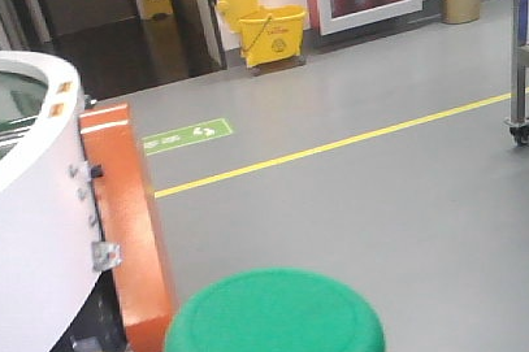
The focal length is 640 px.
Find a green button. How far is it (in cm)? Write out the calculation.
Position in the image: (276, 346)
Opposite edges: (165, 347), (384, 347)
Size in the image = 384 − 165 = 219 px
Physical size ≈ 3.4 cm
Depth = focal length × physical size ÷ size in the image = 640 × 3.4 ÷ 219 = 9.9 cm
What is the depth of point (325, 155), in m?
2.797
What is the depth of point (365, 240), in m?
2.142
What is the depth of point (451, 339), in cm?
166.2
